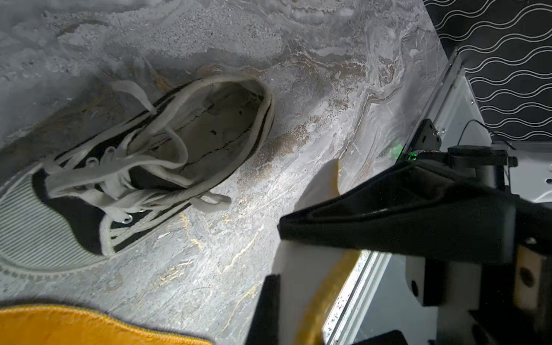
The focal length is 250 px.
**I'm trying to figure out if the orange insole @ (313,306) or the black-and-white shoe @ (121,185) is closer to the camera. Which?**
That's the orange insole.

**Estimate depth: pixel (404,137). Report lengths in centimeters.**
44.0 centimeters.

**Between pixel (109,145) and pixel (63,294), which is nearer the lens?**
I'd say pixel (109,145).

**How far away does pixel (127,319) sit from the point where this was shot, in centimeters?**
I'd say 25.1 centimeters.

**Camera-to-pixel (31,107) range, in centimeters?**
Roughly 20.1 centimeters.

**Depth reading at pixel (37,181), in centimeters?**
That's 18.0 centimeters.

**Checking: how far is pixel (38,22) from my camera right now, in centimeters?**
Depth: 19.7 centimeters.

